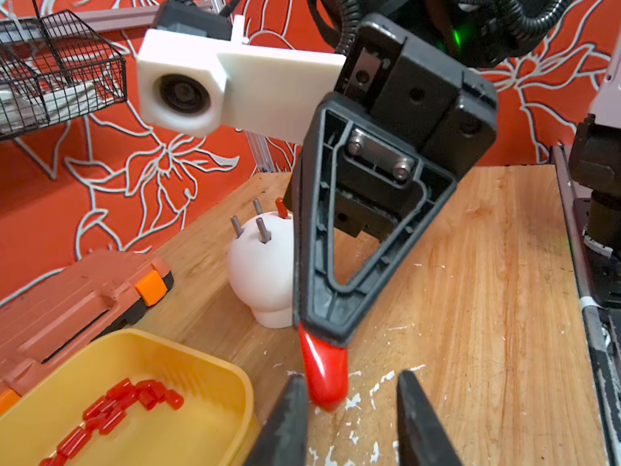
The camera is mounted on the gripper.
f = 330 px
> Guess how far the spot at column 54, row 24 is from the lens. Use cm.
55.6 centimetres
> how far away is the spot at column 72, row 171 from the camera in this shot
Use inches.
24.8 inches
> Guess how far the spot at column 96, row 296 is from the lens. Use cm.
51.3 centimetres
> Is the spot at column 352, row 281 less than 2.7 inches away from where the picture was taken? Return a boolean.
False
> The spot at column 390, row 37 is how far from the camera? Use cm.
11.3 centimetres
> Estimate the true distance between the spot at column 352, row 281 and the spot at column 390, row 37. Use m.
0.083 metres
